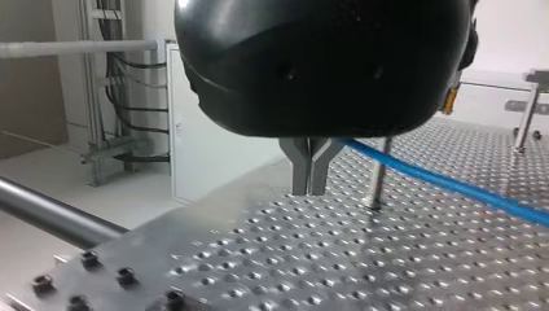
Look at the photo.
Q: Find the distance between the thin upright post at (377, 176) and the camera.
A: 1.1 ft.
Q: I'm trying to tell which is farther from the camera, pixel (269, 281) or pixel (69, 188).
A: Pixel (69, 188).
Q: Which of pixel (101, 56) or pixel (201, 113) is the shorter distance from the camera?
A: Pixel (201, 113).
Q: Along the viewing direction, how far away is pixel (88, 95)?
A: 6.0 ft.
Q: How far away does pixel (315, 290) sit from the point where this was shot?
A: 0.8 ft.
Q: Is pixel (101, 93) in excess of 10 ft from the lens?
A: No.
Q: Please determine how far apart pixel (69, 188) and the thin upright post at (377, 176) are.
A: 6.2 ft.
